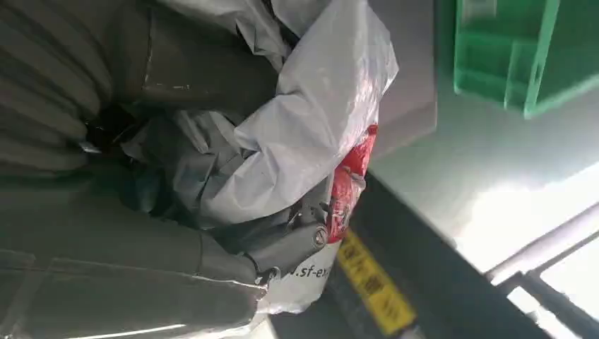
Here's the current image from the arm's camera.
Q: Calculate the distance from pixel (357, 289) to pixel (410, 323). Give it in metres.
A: 0.045 metres
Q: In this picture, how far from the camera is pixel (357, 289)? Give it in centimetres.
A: 24.1 centimetres
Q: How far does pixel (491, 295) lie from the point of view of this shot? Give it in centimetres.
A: 21.4 centimetres
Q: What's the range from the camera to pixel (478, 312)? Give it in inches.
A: 8.1 inches
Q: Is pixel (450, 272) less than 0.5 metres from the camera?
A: Yes
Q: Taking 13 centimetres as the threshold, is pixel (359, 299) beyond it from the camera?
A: Yes
